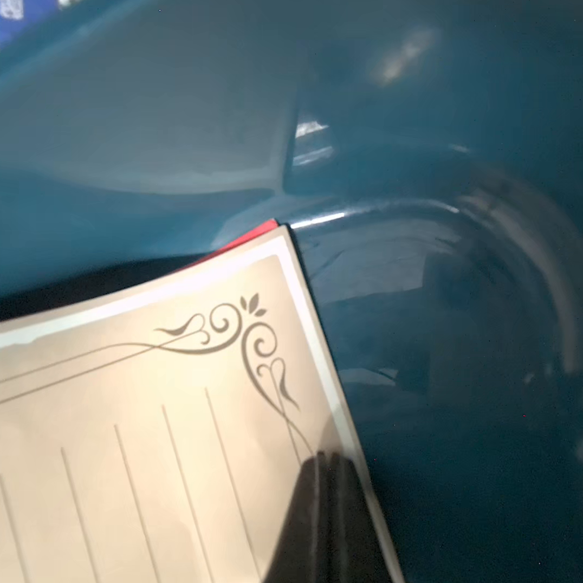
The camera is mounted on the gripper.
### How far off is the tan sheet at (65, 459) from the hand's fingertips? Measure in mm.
65 mm

